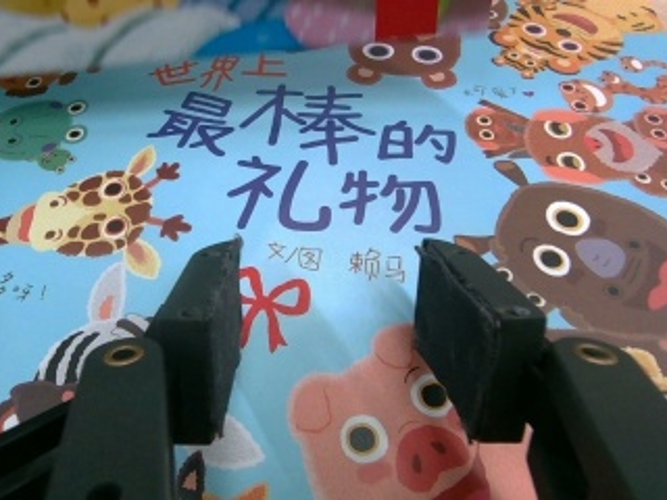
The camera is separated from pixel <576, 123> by 15 centimetres.
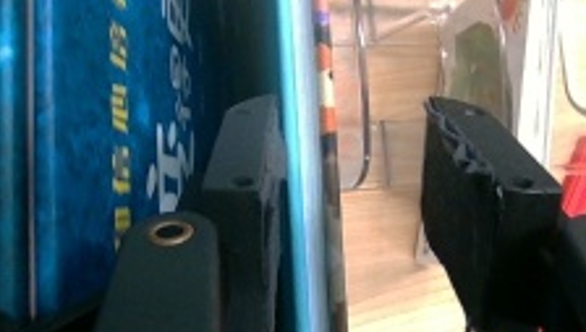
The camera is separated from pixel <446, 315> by 41 centimetres.
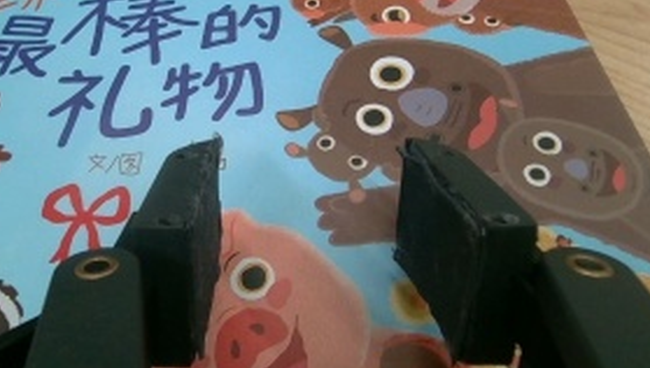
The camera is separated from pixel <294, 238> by 11 centimetres.
